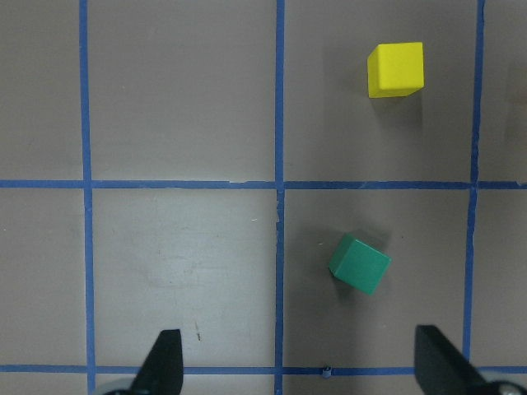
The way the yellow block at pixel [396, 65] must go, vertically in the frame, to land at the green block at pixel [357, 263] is down.
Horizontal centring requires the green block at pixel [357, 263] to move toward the left.
